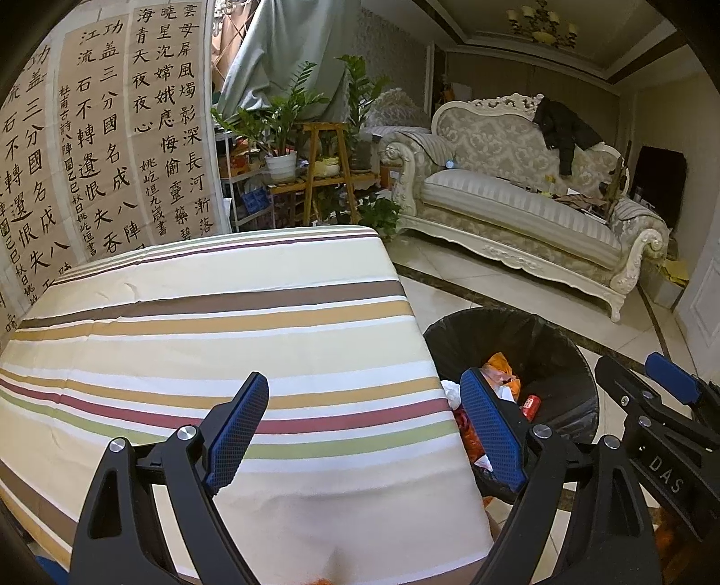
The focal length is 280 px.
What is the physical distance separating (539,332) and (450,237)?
4.294 ft

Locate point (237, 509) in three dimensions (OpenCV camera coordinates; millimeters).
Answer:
(-79, 130, 124)

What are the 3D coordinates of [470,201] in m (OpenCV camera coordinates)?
(0.587, -0.556, 1.362)

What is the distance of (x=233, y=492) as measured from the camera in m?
0.133

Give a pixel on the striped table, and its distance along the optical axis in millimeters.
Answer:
(216, 315), 265 millimeters

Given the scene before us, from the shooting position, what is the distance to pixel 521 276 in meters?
1.484

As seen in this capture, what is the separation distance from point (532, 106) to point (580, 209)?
3.251 feet

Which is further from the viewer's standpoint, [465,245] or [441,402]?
[465,245]

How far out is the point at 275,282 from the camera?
313 mm

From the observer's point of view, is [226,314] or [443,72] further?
[443,72]

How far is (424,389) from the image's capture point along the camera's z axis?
20.4 cm

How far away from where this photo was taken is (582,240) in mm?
1084

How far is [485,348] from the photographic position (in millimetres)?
412

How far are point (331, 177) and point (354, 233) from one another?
94.5cm

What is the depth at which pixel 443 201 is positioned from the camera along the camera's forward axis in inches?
57.08

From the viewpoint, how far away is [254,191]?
4.392ft

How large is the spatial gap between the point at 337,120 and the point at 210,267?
1583 mm

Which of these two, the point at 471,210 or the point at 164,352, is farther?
the point at 471,210
